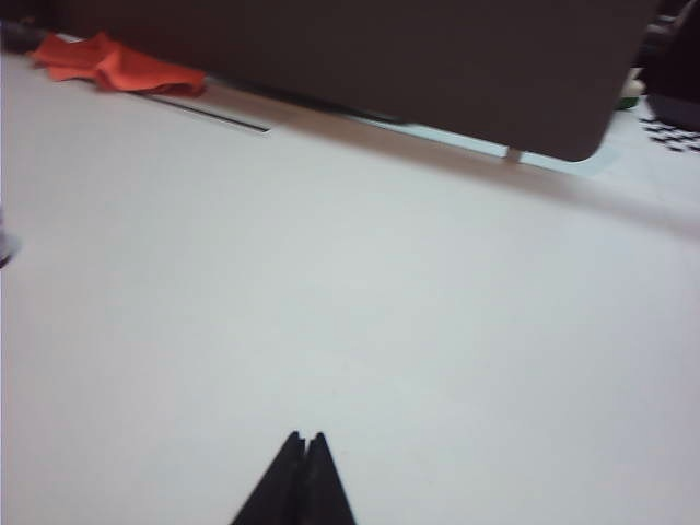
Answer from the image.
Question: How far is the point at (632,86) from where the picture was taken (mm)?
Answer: 1061 millimeters

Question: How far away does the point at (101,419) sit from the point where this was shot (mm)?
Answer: 275 millimeters

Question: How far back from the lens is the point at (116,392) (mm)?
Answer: 291 millimeters

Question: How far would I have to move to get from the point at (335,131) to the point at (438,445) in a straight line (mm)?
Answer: 519 millimeters

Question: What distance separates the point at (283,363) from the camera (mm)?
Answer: 328 millimeters

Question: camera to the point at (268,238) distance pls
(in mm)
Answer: 454 millimeters

